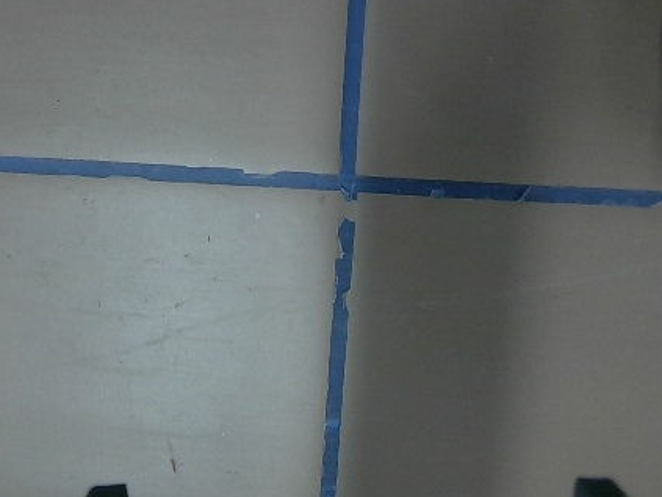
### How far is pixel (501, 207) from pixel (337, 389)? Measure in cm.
15.4 cm.

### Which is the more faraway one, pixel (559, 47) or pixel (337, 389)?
Pixel (337, 389).

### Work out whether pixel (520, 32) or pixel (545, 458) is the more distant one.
Pixel (545, 458).

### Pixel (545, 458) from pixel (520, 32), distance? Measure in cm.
26.8 cm.

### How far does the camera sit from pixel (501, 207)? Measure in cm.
43.3 cm.

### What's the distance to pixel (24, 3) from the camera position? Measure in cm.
40.1 cm.

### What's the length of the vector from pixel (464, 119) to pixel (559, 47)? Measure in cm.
6.3 cm.

